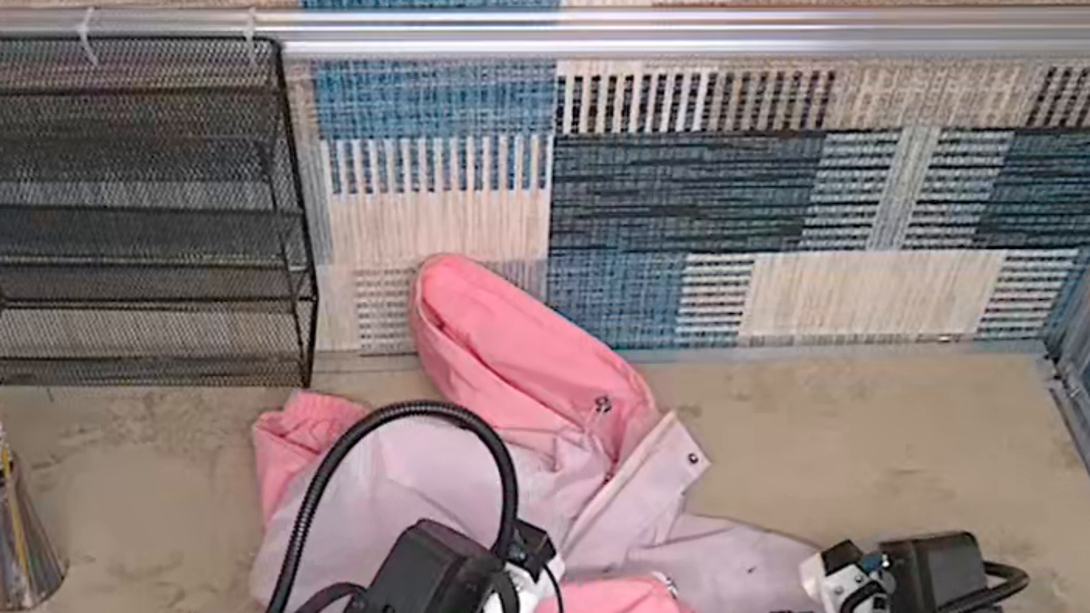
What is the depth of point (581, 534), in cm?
103.8
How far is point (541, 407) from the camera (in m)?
1.087
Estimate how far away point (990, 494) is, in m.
1.113
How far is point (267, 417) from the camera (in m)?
1.158
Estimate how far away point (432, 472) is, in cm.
105.8
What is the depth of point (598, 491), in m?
1.050
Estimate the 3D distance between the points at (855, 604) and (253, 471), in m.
0.558
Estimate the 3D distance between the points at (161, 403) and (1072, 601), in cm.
88.0
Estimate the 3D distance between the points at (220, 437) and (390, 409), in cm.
52.2
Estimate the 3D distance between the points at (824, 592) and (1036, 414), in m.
0.447
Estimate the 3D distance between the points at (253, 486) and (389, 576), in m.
0.481
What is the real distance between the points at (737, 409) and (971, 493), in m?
0.233
